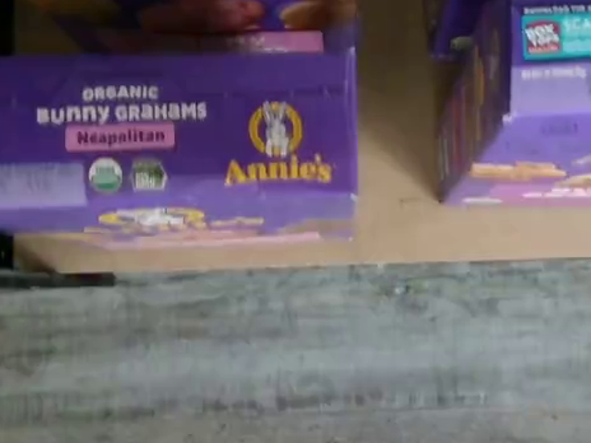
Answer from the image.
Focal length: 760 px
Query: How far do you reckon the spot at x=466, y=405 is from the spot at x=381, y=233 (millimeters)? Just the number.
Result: 133
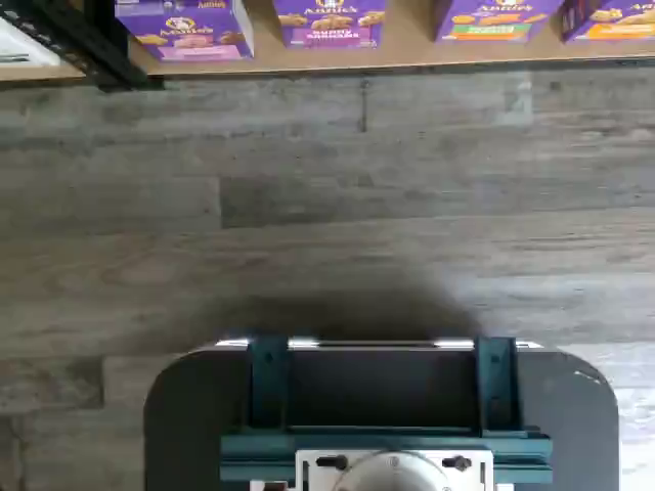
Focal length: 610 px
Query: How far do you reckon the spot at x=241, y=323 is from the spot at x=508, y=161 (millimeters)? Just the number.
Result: 499
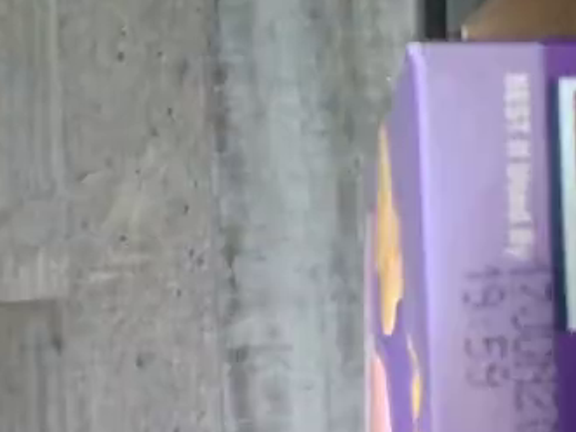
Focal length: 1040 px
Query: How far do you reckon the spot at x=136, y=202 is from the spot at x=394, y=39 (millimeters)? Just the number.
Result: 121
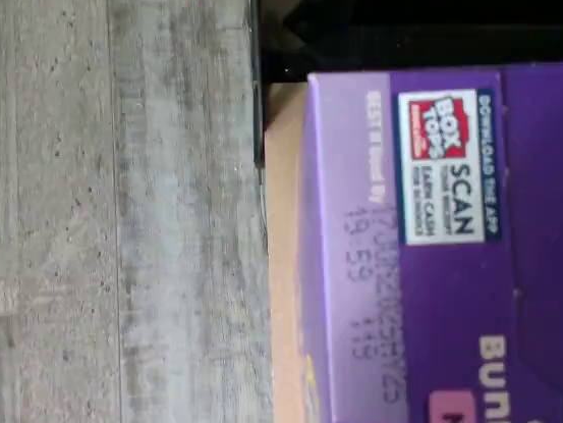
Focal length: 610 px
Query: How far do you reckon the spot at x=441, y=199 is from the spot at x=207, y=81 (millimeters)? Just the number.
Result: 301
